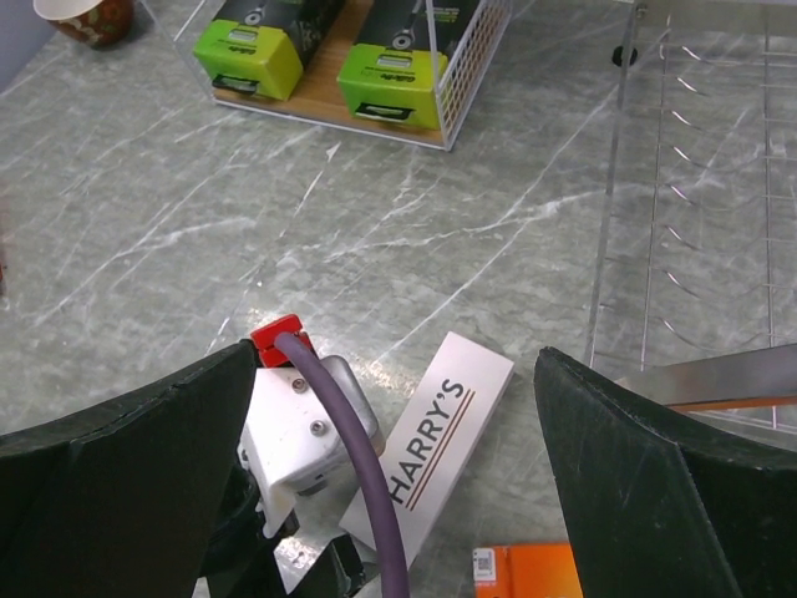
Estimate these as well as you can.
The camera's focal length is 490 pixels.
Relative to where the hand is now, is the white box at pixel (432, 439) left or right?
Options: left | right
right
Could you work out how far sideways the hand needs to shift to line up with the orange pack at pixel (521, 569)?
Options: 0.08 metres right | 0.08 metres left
0.08 metres right
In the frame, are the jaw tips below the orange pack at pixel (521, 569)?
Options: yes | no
no
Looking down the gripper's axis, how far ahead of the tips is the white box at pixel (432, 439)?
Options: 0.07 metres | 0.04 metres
0.07 metres
